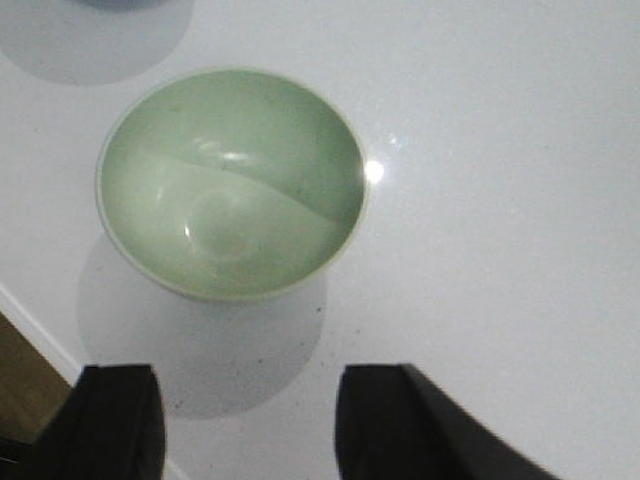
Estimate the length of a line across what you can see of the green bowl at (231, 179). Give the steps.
Actual size ≈ 12.8 cm
Opposite edges: (97, 185), (365, 185)
Apparent size = 365 − 97 = 268 px
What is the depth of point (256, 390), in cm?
32.7
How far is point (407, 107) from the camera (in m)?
0.402
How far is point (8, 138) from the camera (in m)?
0.391
